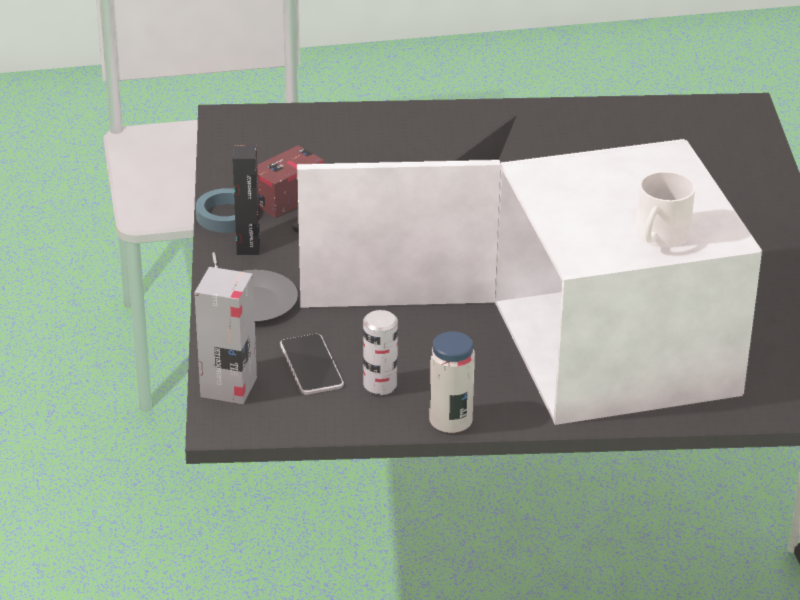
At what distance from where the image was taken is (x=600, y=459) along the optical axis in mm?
4511

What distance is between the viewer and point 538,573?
13.878 ft

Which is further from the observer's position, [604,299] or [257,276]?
[257,276]

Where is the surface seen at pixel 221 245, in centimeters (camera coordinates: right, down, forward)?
(-30.9, -9.4, 377.5)

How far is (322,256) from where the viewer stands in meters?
3.566

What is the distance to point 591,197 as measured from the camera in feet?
11.171

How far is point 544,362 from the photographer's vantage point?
349.9 centimetres

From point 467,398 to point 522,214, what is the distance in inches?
14.67

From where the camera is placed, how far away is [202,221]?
3815mm

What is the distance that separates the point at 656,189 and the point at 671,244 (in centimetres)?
9.4

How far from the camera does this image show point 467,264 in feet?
11.783

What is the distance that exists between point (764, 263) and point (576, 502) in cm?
85.2

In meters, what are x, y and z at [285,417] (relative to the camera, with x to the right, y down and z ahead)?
(-0.178, 0.183, 3.392)

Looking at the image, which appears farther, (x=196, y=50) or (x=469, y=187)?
(x=196, y=50)

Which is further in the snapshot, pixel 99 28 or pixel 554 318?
pixel 99 28

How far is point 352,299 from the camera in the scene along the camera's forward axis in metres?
3.620

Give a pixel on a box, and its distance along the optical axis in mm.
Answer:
[282,180], 3814 mm

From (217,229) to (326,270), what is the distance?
0.307 metres
